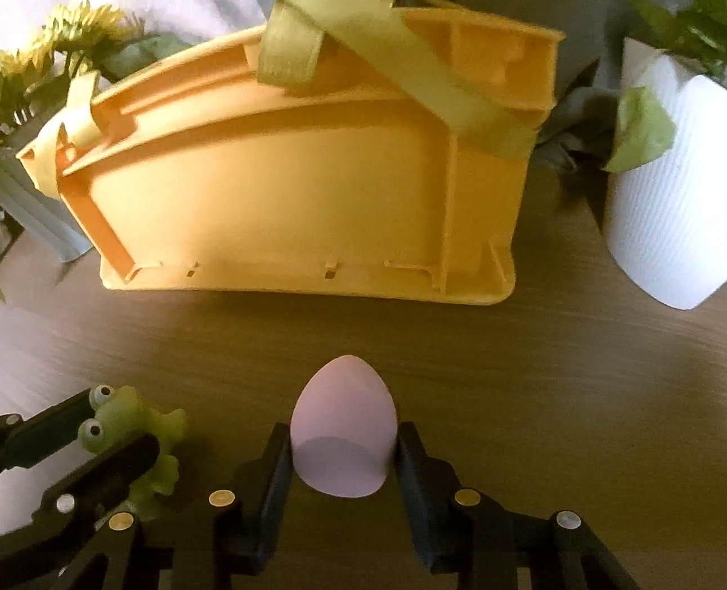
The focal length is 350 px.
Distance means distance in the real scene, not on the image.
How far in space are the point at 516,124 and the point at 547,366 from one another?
11.7 centimetres

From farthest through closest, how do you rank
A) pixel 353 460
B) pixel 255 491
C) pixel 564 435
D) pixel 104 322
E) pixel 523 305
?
pixel 104 322
pixel 523 305
pixel 564 435
pixel 353 460
pixel 255 491

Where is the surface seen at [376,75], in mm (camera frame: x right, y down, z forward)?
(5, -72, 97)

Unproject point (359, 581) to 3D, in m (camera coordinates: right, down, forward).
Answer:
(0.000, 0.110, 0.101)

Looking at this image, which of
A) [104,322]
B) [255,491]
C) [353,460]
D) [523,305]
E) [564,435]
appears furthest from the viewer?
[104,322]

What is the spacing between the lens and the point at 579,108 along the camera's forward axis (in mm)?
236

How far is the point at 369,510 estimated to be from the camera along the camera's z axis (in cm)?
12.0

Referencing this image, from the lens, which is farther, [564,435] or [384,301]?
[384,301]

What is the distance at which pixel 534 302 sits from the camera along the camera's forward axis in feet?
0.60

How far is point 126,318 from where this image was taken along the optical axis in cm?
20.6

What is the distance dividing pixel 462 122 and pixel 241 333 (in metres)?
0.15

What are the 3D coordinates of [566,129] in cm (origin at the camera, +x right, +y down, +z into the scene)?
(19.2, -16.3, 26.2)

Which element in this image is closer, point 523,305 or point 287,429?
point 287,429

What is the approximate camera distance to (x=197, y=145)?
0.442ft

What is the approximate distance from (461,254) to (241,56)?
0.13 m

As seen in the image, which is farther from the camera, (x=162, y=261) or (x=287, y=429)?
(x=162, y=261)

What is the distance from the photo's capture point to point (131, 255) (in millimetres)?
207

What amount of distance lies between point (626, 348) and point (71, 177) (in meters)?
0.34

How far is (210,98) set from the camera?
0.11 metres

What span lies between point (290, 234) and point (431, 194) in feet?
0.25

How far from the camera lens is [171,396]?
16.1 cm

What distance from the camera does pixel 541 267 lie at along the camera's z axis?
0.20m

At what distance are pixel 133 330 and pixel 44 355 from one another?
4.43 inches
